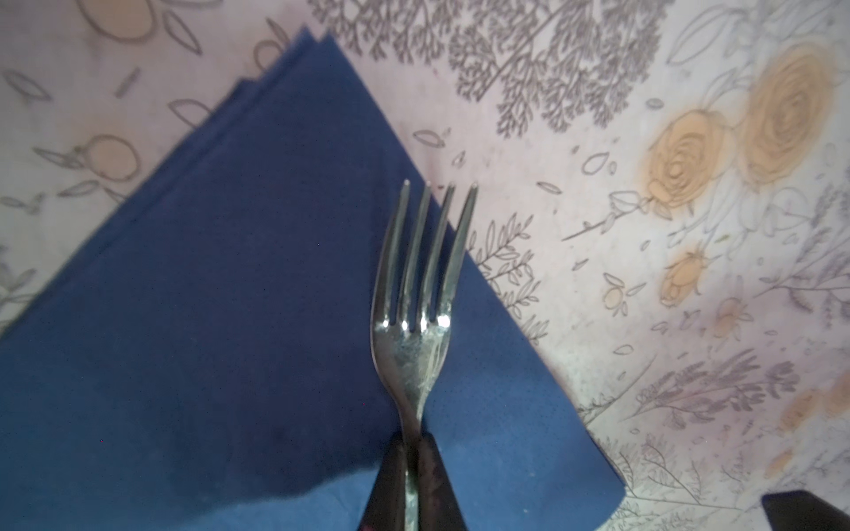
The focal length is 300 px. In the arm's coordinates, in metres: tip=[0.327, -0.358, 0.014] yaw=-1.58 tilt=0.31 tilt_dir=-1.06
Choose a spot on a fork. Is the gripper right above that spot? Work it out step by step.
Fork: at (415, 349)
Going straight down, the gripper lands at: (409, 446)
Gap right in the picture: about 0.002 m
Gap up in the picture: about 0.035 m
Picture right, in the arm's axes = (cos(yaw), sin(yaw)) = (cos(-1.58), sin(-1.58)) = (-0.009, -1.000)
Picture up, in the arm's axes = (-sin(yaw), cos(yaw)) = (1.000, -0.009)
Move = gap right * picture right + gap up * picture up = 0.002 * (-0.009, -1.000) + 0.035 * (1.000, -0.009) = (0.035, -0.002) m
New position = tip + move = (0.327, -0.358) + (0.035, -0.002) = (0.362, -0.360) m
Distance to move = sqrt(0.035^2 + (-0.002)^2) = 0.035 m
Lined up (within 0.02 m)? 0.035 >= 0.02, so no
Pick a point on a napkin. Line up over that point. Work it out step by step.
Napkin: at (206, 298)
Going straight down, the gripper lands at: (409, 446)
Gap right in the picture: about -0.046 m
Gap up in the picture: about 0.054 m
Picture right, in the arm's axes = (cos(yaw), sin(yaw)) = (cos(-1.58), sin(-1.58)) = (-0.009, -1.000)
Picture up, in the arm's axes = (-sin(yaw), cos(yaw)) = (1.000, -0.009)
Move = gap right * picture right + gap up * picture up = -0.046 * (-0.009, -1.000) + 0.054 * (1.000, -0.009) = (0.054, 0.046) m
New position = tip + move = (0.327, -0.358) + (0.054, 0.046) = (0.381, -0.312) m
Distance to move = sqrt(0.054^2 + 0.046^2) = 0.071 m
Lined up to begin with (within 0.02 m)? 0.071 >= 0.02, so no
